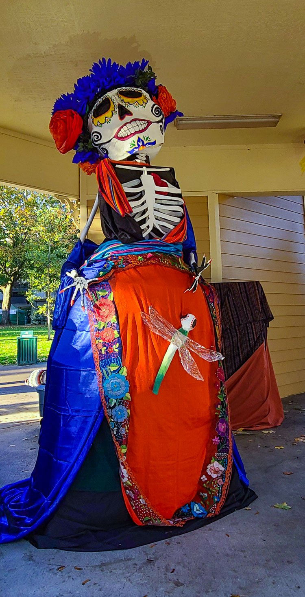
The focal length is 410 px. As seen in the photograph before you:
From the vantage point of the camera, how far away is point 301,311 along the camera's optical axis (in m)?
5.11

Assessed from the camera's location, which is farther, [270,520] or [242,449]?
[242,449]

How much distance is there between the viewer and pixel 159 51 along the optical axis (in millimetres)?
2643

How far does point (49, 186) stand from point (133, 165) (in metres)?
1.92

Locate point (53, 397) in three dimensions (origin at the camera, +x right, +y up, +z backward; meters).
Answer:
(-0.46, -0.46, -1.91)

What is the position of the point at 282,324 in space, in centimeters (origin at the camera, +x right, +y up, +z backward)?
(149, -29, -476)

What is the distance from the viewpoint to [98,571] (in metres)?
1.57

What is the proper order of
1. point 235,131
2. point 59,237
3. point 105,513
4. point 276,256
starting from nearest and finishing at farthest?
point 105,513 < point 235,131 < point 276,256 < point 59,237

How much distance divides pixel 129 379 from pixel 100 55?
214cm

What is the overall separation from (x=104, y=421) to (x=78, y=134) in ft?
4.93

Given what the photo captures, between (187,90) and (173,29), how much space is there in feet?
2.19

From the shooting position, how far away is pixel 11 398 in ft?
17.7

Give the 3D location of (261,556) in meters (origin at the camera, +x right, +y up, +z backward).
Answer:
(0.44, -1.04, -1.67)

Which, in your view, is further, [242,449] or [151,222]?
[242,449]

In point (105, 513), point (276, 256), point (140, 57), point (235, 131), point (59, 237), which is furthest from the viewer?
point (59, 237)

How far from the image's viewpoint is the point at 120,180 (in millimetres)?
2059

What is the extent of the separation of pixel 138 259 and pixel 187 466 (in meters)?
0.97

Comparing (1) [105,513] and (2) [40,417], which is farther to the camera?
(2) [40,417]

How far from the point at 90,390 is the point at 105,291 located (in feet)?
1.47

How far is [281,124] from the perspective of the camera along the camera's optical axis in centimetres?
363

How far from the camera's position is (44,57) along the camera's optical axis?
2670 mm

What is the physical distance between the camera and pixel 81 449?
5.80 ft

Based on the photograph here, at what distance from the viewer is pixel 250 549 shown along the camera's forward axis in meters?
1.72
